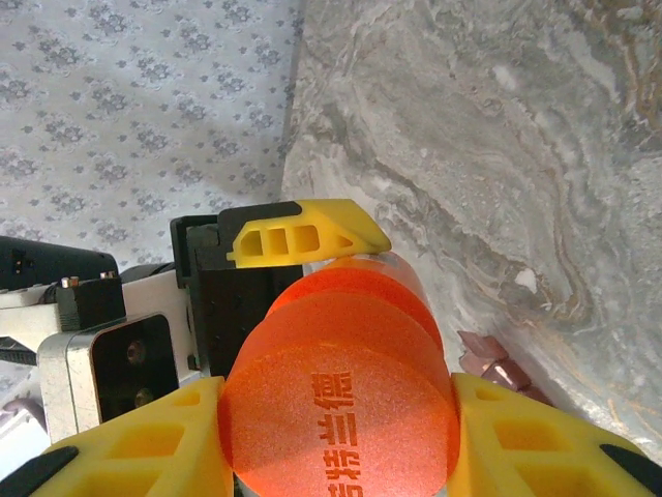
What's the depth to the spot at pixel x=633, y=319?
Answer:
278mm.
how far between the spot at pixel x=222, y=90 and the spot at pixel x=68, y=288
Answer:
674mm.
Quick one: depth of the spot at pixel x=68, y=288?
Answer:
138mm.
